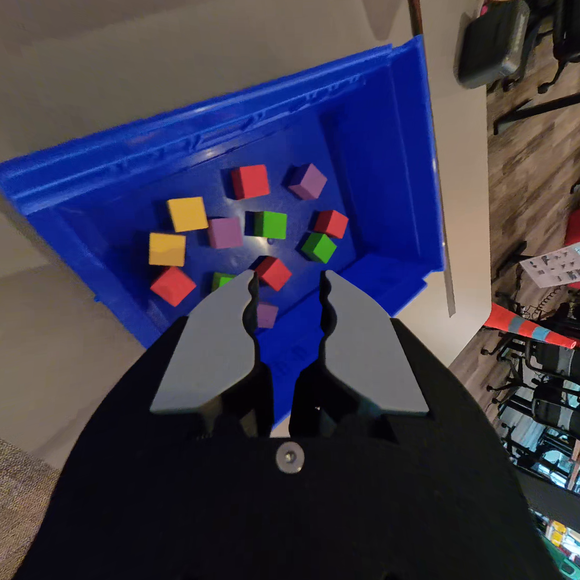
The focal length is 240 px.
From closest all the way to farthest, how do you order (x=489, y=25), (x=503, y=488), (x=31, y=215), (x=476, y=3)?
(x=503, y=488)
(x=31, y=215)
(x=489, y=25)
(x=476, y=3)

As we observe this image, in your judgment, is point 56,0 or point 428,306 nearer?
point 56,0

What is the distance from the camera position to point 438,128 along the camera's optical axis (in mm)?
374

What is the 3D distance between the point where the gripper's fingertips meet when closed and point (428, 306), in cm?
43.1

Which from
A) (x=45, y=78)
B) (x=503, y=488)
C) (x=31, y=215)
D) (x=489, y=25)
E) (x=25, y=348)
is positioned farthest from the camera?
(x=489, y=25)

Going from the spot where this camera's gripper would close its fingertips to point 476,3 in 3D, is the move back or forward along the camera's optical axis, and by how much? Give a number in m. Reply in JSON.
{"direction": "forward", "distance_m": 0.210}

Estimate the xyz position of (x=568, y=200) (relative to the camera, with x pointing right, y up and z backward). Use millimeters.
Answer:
(3357, 1078, -2928)

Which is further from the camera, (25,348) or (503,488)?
(25,348)

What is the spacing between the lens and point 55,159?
101 mm

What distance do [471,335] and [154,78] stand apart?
2.492ft

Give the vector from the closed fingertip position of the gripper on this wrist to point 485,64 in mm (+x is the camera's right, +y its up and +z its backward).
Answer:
(273, 306, -194)

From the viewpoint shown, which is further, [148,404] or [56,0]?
[56,0]

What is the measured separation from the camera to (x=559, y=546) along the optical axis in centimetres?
369.9

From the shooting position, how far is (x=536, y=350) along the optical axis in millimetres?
2217

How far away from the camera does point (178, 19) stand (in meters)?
0.189

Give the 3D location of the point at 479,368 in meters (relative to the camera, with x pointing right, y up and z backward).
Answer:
(2.089, -0.869, -2.678)

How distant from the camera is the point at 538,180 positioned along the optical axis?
7.678 feet

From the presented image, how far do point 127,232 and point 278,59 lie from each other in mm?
215

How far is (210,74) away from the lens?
8.17 inches

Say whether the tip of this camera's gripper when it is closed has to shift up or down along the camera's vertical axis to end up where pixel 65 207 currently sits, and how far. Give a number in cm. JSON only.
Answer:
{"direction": "up", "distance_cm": 4.3}

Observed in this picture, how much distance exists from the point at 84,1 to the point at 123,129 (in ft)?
0.473

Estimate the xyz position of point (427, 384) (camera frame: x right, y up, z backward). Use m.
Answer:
(0.039, -0.027, -0.070)

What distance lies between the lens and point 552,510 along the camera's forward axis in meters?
1.432

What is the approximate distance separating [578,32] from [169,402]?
2.207 meters

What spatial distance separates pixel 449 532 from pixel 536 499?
7.762 ft

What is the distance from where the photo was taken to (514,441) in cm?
366.9

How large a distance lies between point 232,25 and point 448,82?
33.5 cm
